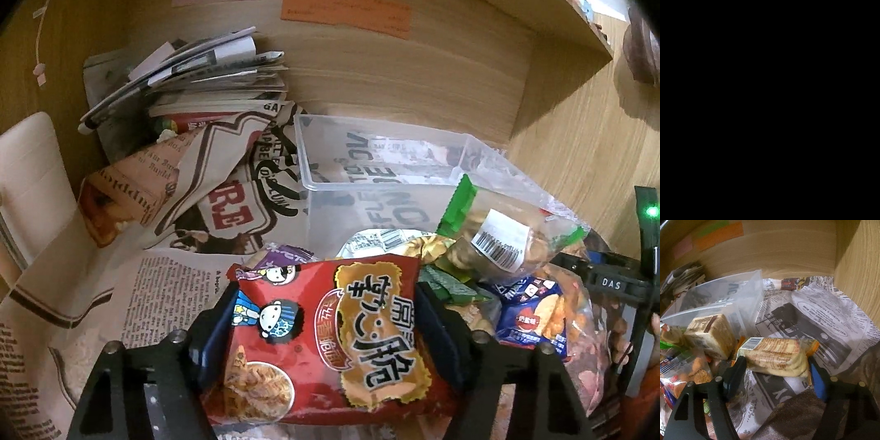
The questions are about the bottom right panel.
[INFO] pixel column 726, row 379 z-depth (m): 0.070
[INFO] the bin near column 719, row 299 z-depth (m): 0.302
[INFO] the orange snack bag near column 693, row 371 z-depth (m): 0.092
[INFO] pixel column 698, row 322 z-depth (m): 0.130
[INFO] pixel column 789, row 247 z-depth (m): 0.257
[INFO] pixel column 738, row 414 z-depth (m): 0.081
